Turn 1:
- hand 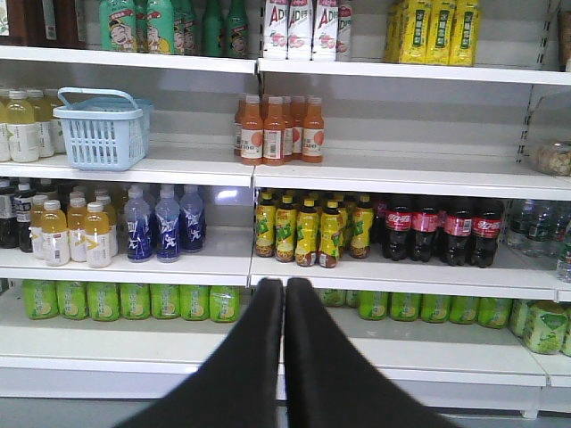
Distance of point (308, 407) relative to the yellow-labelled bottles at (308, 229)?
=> approx 1.229 meters
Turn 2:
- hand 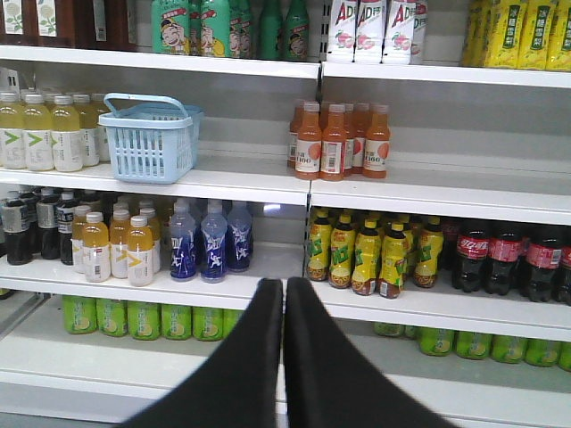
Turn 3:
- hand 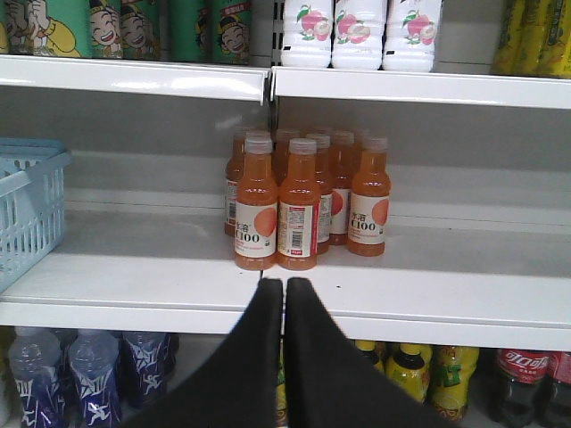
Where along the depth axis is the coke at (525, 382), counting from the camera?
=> It's 0.745 meters away.
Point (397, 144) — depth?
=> It's about 0.854 meters away.
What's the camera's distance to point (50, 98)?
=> Roughly 0.831 meters from the viewpoint.
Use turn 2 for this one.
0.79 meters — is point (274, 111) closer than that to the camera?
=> No.
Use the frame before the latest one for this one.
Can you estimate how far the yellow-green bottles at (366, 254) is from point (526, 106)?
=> 0.647 meters
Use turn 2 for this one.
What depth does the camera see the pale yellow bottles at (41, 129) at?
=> I'd say 1.072 meters.
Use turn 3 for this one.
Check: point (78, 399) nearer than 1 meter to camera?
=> Yes.
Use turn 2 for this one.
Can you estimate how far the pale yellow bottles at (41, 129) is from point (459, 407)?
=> I'd say 1.261 meters.
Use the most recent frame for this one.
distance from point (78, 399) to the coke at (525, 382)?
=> It's about 0.729 meters.
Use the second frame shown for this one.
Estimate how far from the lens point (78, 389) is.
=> Point (78, 389) sits about 1.189 meters away.
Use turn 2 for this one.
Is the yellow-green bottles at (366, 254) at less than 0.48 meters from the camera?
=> No.
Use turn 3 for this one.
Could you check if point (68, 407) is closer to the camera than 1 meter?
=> Yes.
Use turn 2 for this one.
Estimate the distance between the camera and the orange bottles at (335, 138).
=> 1.124 meters, roughly.
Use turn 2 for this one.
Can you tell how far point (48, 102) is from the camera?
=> The depth is 1.107 meters.
